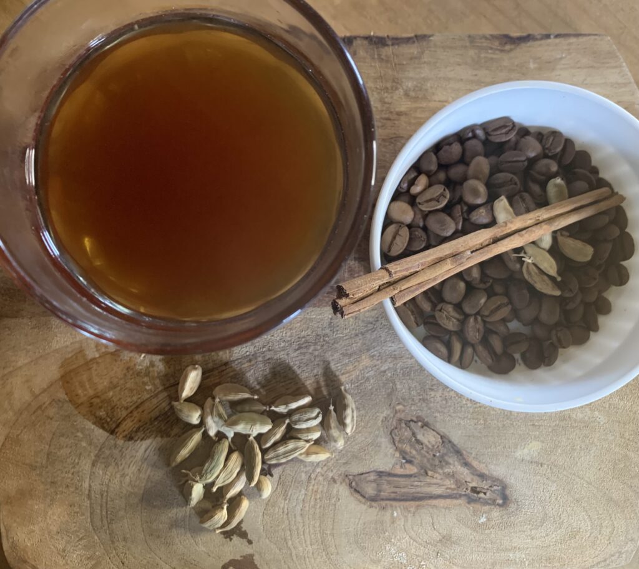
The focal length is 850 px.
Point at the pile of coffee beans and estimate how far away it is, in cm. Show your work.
Location: (506, 276)
Endpoints: (473, 125), (538, 366)
Apparent size = √((538 − 473)² + (366 − 125)²) = 250 px
Real size ≈ 7.8 cm
Distance = focal length × real size ÷ apparent size = 850 × 7.8 ÷ 250 = 26.5 cm
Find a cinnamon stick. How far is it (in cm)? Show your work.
Location: (468, 258)
Endpoints: (336, 312), (621, 197)
Apparent size = √((621 − 336)² + (312 − 197)²) = 307 px
Real size ≈ 9.3 cm
Distance = focal length × real size ÷ apparent size = 850 × 9.3 ÷ 307 = 25.7 cm
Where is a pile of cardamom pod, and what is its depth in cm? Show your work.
Location: (244, 448)
Endpoints: (171, 466), (353, 407)
Apparent size = √((353 − 171)² + (466 − 407)²) = 191 px
Real size ≈ 6.0 cm
Distance = focal length × real size ÷ apparent size = 850 × 6.0 ÷ 191 = 26.7 cm
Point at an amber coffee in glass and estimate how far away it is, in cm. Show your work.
Location: (189, 170)
Endpoints: (35, 153), (342, 183)
Apparent size = √((342 − 35)² + (183 − 153)²) = 308 px
Real size ≈ 8.9 cm
Distance = focal length × real size ÷ apparent size = 850 × 8.9 ÷ 308 = 24.6 cm
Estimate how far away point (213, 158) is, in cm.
24.4
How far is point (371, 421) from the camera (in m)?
0.270
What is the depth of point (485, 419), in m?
0.272
